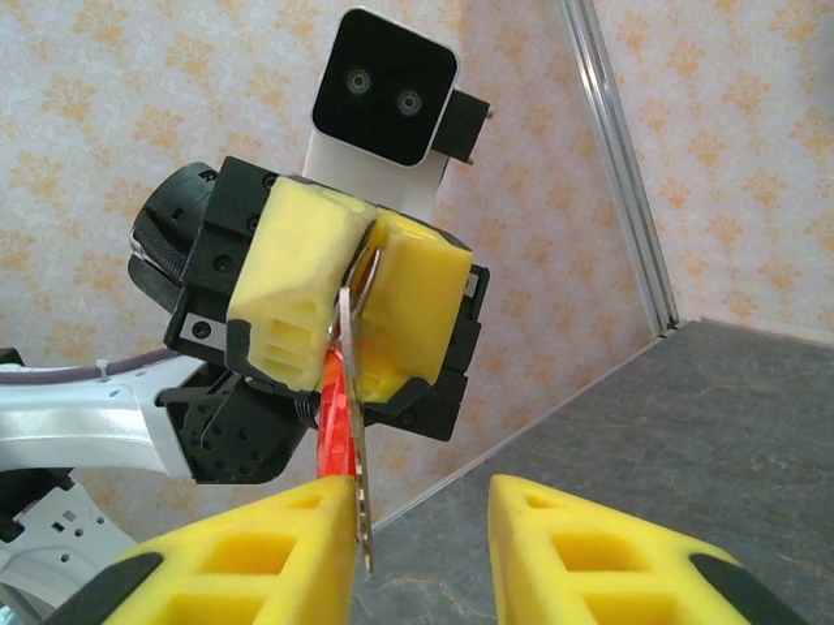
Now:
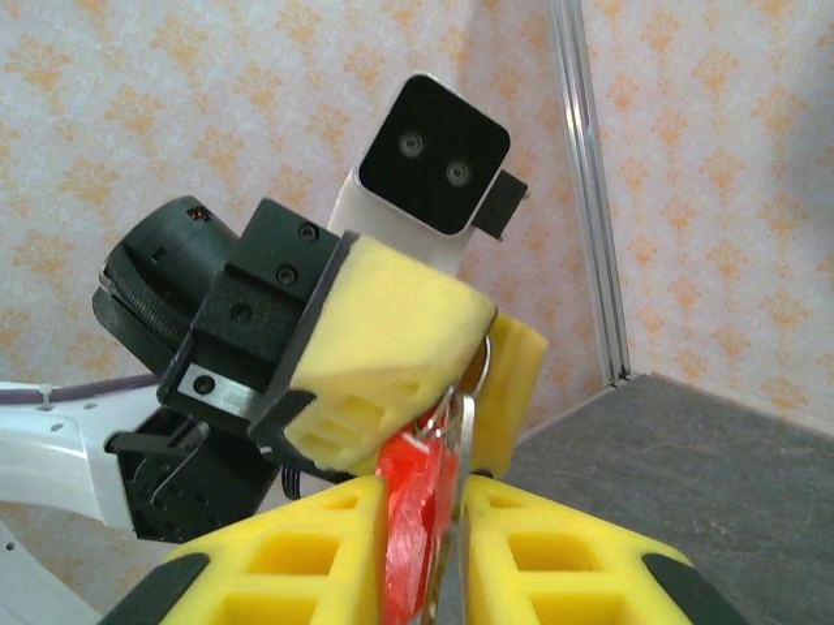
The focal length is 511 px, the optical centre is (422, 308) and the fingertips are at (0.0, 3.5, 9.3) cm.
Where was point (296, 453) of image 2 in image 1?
[269, 379]
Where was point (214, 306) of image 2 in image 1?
[198, 260]
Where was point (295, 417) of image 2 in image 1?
[248, 345]
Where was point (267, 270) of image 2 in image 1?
[239, 222]
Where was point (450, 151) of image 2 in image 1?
[398, 82]
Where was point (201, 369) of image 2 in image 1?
[197, 316]
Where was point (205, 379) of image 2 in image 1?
[202, 325]
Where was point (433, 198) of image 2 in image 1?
[389, 132]
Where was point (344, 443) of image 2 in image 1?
[299, 365]
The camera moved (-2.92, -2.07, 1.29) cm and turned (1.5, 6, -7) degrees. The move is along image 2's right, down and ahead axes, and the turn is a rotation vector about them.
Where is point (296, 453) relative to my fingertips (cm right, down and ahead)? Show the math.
In image 1: (269, 379)
Lens distortion: small
With the camera's turn undone = (269, 379) rotated by (-1.5, -6, 7) degrees = (199, 372)
Disparity in x = 199 − 296 = -97 px
Pixels from centre = 199 − 422 = -223 px
Depth = (focal length × move right − pixels from centre × move ahead) ÷ disparity = (511 × (-2.92) − (-223) × 1.29) ÷ (-97) = (-1492.12 − (-287.67)) ÷ (-97) = -1204.45 ÷ (-97) = 12.4 cm
Right of the camera = (x − centre x) × depth ÷ focal length = (296 − 422) × 12.4 ÷ 511 = -3.1 cm
Down from the camera = (y − centre y) × depth ÷ focal length = (453 − 308) × 12.4 ÷ 511 = 3.5 cm
Offset = (right, down, depth) − fingertips = (-3.1, 3.5, 12.4) − (0.0, 3.5, 9.3) = (-3.1, 0.0, 3.1) cm
Between the fingers? no
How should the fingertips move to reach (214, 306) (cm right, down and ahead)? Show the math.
In image 1: (198, 260)
Lens distortion: small
With the camera's turn undone = (198, 260) rotated by (-1.5, -6, 7) degrees = (139, 240)
Disparity in x = 139 − 214 = -75 px
Pixels from centre = 139 − 422 = -283 px
Depth = (focal length × move right − pixels from centre × move ahead) ÷ disparity = (511 × (-2.92) − (-283) × 1.29) ÷ (-75) = (-1492.12 − (-365.07)) ÷ (-75) = -1127.05 ÷ (-75) = 15.0 cm
Right of the camera = (x − centre x) × depth ÷ focal length = (214 − 422) × 15.0 ÷ 511 = -6.1 cm
Down from the camera = (y − centre y) × depth ÷ focal length = (306 − 308) × 15.0 ÷ 511 = -0.1 cm
Offset = (right, down, depth) − fingertips = (-6.1, -0.1, 15.0) − (0.0, 3.5, 9.3) = (-6.1, -3.6, 5.7) cm
Between the fingers? no
